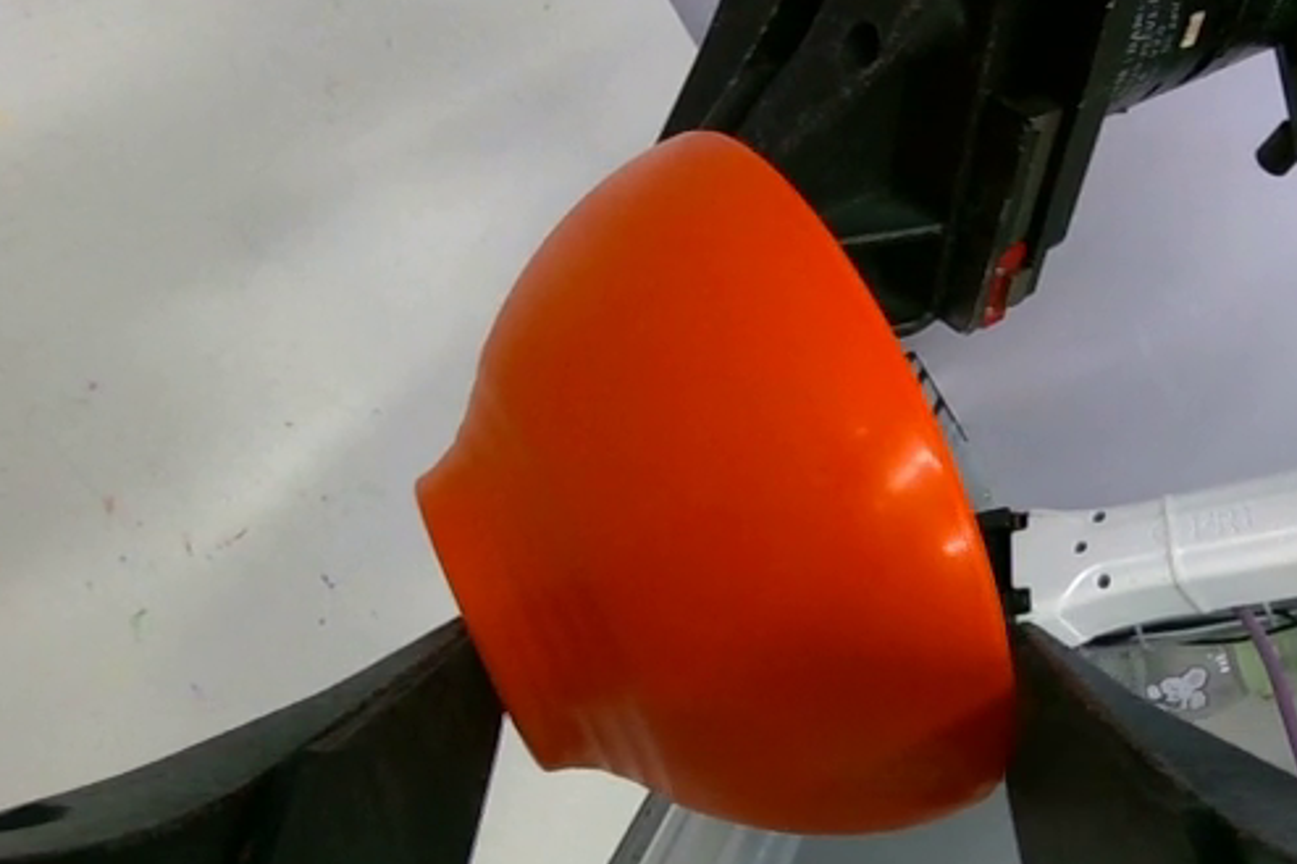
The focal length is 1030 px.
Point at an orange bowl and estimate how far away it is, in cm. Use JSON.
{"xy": [699, 516], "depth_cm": 11.6}
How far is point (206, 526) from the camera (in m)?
0.364
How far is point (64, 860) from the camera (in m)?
0.061
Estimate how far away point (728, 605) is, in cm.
11.7
